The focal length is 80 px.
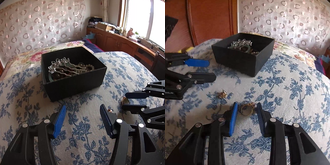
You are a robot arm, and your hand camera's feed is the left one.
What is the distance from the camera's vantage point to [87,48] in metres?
1.104

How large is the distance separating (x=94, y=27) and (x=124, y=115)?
7.133ft

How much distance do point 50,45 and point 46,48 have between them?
0.815m

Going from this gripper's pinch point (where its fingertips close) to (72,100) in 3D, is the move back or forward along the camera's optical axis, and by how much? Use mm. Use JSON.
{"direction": "forward", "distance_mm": 34}

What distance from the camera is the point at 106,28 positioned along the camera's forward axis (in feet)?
4.376

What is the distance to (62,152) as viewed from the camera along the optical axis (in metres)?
0.088

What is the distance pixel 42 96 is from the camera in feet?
0.535

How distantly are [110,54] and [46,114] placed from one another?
0.340m

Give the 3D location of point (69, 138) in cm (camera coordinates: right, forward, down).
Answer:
(-2.3, 10.7, 9.6)

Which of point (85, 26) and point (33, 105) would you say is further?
point (85, 26)

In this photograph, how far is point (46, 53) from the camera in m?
0.194

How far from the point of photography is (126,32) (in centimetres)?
119.9

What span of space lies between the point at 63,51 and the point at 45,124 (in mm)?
200

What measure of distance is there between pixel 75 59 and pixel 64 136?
21.3cm

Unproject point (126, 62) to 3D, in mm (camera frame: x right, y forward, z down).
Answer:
(191, 298, -89)

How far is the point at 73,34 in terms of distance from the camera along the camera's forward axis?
5.898 ft

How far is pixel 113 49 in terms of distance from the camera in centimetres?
140.2

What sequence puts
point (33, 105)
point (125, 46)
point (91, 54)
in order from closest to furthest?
1. point (33, 105)
2. point (91, 54)
3. point (125, 46)

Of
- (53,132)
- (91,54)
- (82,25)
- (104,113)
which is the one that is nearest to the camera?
(53,132)

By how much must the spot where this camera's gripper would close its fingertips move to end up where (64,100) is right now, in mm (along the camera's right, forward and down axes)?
(-39, 32, -3)

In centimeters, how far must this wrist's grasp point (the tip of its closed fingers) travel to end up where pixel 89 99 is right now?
4.0

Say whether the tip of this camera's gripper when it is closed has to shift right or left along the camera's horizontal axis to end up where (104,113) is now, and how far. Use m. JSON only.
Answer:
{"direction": "right", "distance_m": 0.028}

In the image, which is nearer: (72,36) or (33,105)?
(33,105)

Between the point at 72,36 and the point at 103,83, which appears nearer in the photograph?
the point at 103,83

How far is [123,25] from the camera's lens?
4.482 feet

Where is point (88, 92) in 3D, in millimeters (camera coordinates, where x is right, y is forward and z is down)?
(14, 178, 24)

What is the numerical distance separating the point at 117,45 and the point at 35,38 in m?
1.831
